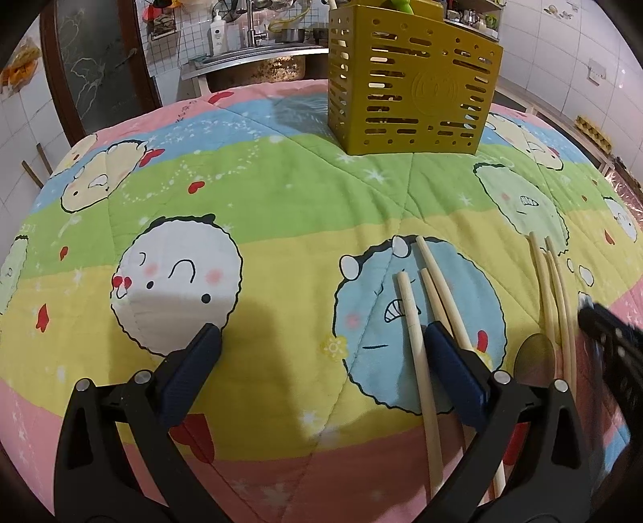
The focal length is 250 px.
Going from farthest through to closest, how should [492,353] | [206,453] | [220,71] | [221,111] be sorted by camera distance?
[220,71] → [221,111] → [492,353] → [206,453]

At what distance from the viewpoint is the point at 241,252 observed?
136 mm

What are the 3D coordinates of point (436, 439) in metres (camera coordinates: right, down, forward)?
(0.049, 0.078, 0.076)

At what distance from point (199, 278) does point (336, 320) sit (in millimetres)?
77

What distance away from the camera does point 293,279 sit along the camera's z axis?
12.6 centimetres

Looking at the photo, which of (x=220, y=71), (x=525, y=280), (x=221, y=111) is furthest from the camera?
(x=220, y=71)

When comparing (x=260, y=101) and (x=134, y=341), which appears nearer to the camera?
(x=134, y=341)

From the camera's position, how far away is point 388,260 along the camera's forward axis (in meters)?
0.133

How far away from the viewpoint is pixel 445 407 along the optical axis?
8.6 centimetres

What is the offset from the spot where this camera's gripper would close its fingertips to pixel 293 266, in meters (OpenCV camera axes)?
(-0.015, -0.029, 0.000)

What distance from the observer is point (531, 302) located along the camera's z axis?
0.114 m

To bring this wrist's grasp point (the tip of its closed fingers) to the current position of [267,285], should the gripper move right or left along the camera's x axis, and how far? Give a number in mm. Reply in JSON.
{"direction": "left", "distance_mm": 27}

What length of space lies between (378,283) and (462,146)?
19.0 cm

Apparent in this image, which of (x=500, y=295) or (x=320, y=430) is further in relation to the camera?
(x=500, y=295)

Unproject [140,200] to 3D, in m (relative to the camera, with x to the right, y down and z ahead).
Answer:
(-0.151, -0.046, 0.164)

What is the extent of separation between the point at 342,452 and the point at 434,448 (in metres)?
0.040

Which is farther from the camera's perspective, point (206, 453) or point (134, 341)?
point (134, 341)

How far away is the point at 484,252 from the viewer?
135mm

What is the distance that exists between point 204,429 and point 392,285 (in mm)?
115

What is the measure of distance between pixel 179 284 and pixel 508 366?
0.603 feet

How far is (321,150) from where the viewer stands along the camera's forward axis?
19.3 centimetres

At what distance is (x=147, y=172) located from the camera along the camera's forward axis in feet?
0.614

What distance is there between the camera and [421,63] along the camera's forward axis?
0.137 meters

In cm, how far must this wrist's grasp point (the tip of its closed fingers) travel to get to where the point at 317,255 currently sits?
3.6

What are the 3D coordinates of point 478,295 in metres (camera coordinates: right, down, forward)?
(0.087, 0.022, 0.117)

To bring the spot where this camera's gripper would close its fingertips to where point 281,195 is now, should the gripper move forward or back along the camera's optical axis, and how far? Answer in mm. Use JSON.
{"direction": "forward", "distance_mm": 32}

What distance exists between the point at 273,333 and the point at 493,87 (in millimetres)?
275
